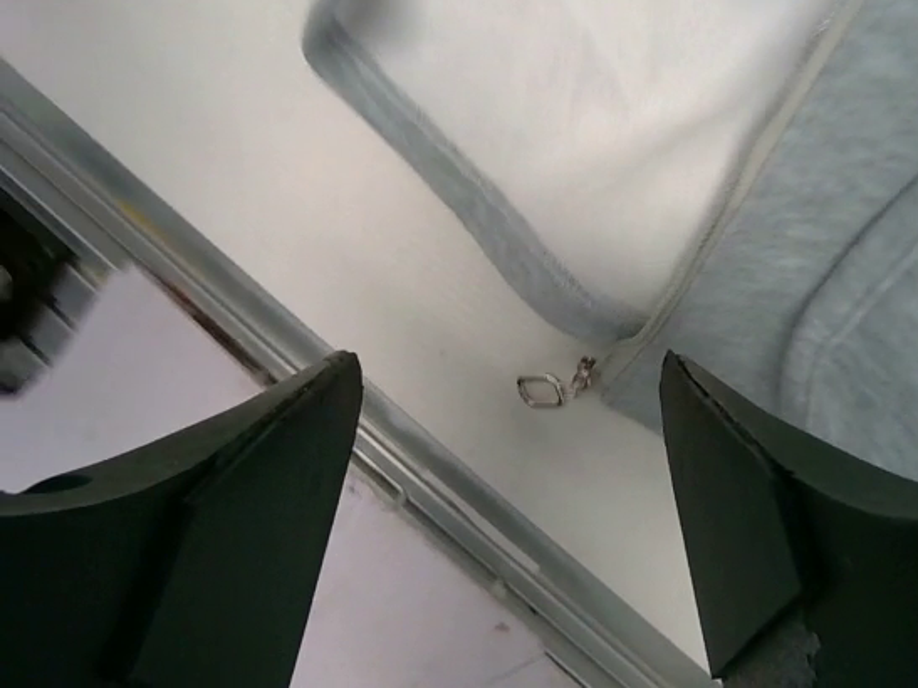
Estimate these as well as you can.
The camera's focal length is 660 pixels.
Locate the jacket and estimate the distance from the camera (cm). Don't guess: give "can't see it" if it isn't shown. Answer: (x=907, y=218), 20.1cm
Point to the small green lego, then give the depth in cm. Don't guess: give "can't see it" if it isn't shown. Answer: can't see it
